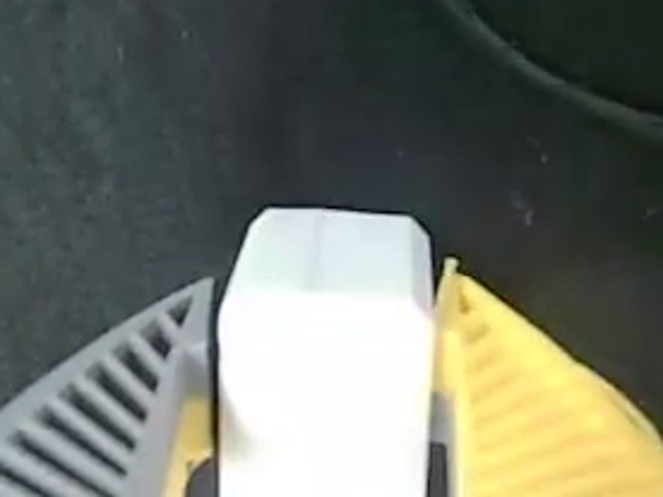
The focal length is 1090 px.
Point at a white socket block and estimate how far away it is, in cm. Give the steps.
Pixel: (320, 378)
Edges: (217, 471), (426, 471)
Apparent size = 426 - 217 = 209 px
True size ≈ 2.2 cm
Distance = focal length × true size / apparent size = 1090 × 2.2 / 209 = 11.5 cm
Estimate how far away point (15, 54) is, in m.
0.116
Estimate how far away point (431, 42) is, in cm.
11.4
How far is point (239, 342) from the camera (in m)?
0.108
